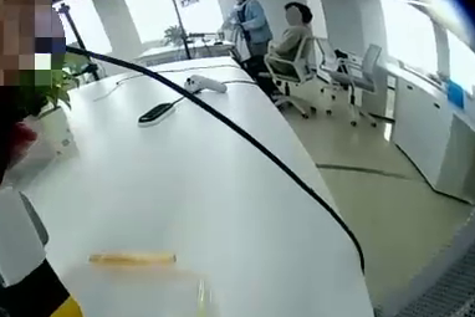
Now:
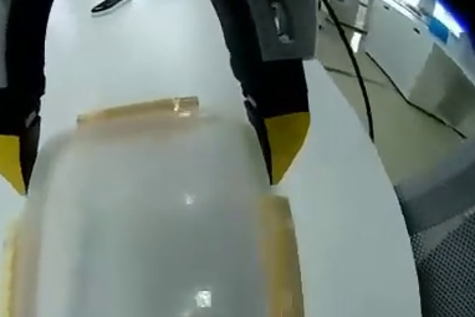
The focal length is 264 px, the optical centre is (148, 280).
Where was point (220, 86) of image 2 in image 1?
[227, 221]
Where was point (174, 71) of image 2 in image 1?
[191, 203]
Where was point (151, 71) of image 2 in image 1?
[172, 201]
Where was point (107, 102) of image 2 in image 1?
[132, 228]
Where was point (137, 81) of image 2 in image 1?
[159, 210]
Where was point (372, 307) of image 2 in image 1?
out of view
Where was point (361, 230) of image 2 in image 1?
out of view
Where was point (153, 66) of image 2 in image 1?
[176, 196]
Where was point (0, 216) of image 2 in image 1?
hidden
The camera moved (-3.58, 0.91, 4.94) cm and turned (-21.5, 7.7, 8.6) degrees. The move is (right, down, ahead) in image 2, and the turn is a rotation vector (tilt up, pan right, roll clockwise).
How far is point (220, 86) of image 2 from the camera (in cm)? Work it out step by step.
Match in image 1: (227, 221)
Lens distortion: too large to triangulate
Depth ≈ 19.2 cm
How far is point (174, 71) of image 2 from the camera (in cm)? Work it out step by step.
Match in image 1: (191, 203)
Lens distortion: too large to triangulate
Depth ≈ 20.8 cm
